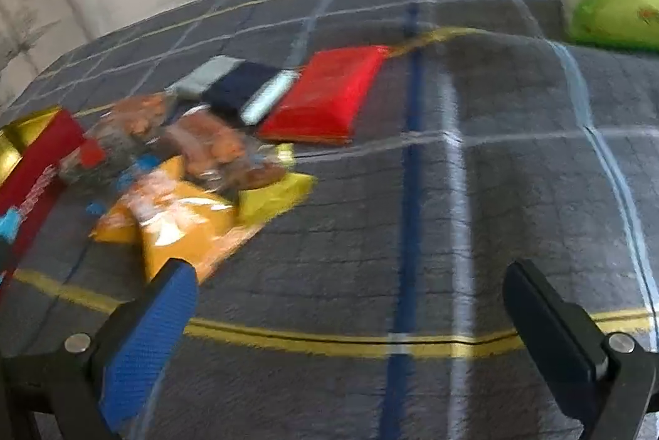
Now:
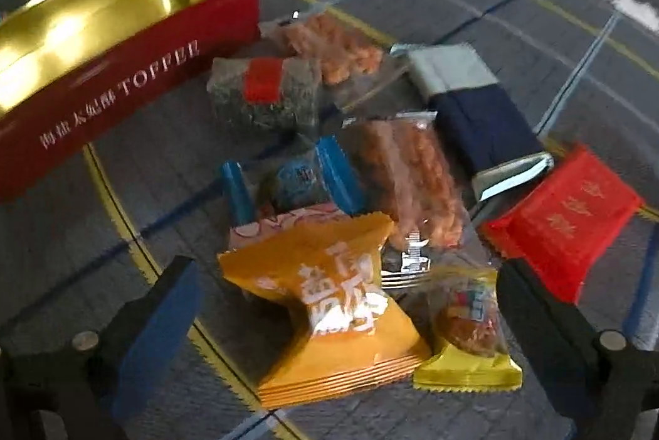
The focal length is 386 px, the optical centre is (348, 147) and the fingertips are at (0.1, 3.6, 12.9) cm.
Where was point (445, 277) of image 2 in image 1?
[236, 168]
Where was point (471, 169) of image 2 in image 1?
[235, 111]
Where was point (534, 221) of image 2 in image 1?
[293, 106]
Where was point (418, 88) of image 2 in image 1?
[190, 98]
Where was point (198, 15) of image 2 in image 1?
[39, 146]
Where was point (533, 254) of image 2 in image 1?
[301, 123]
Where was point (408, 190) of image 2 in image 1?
[193, 141]
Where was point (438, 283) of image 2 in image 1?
[233, 173]
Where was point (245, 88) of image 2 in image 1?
[81, 160]
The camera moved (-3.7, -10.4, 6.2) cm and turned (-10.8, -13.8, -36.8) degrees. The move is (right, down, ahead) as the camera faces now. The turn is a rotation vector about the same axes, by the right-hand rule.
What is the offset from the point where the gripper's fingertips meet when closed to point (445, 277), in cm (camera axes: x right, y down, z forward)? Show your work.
Match in image 1: (236, 168)
Lens distortion: small
Corrected for the turn = (236, 168) rotated by (10.8, 13.8, 36.8) degrees = (357, 58)
Parallax in y = 58 - 277 = -219 px
Pixels from centre = 58 - 147 = -89 px
Depth = (focal length * move down - pixels from centre * move ahead) / parallax = (386 * (-10.4) - (-89) * 6.2) / (-219) = (-4014.4 - (-551.8)) / (-219) = -3462.6 / (-219) = 15.8 cm
Right of the camera: about 4.2 cm
Down from the camera: about 5.6 cm
From the fingertips = (right, down, depth) - fingertips = (4.2, 5.6, 15.8) - (0.1, 3.6, 12.9) = (4.1, 2.0, 2.9) cm
Between the fingers? no
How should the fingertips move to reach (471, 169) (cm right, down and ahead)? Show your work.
Match in image 1: (235, 111)
Lens distortion: small
Corrected for the turn = (235, 111) rotated by (10.8, 13.8, 36.8) degrees = (389, 9)
Parallax in y = 9 - 169 = -160 px
Pixels from centre = 9 - 147 = -138 px
Depth = (focal length * move down - pixels from centre * move ahead) / parallax = (386 * (-10.4) - (-138) * 6.2) / (-160) = (-4014.4 - (-855.6)) / (-160) = -3158.8 / (-160) = 19.7 cm
Right of the camera: about 6.5 cm
Down from the camera: about 1.2 cm
From the fingertips = (right, down, depth) - fingertips = (6.5, 1.2, 19.7) - (0.1, 3.6, 12.9) = (6.4, -2.4, 6.8) cm
Between the fingers? no
